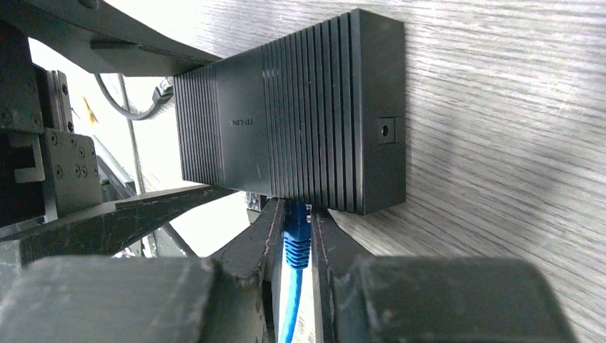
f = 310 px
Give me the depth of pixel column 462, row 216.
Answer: 0.110m.
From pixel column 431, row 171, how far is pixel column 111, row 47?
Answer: 0.148m.
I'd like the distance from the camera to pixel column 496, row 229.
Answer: 0.103m.
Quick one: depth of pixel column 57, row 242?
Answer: 0.100m.
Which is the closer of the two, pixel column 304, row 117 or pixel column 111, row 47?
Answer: Pixel column 304, row 117.
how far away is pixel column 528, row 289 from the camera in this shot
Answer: 0.032m.
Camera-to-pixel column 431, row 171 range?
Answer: 0.115m.
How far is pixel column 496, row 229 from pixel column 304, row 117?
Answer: 0.077m.
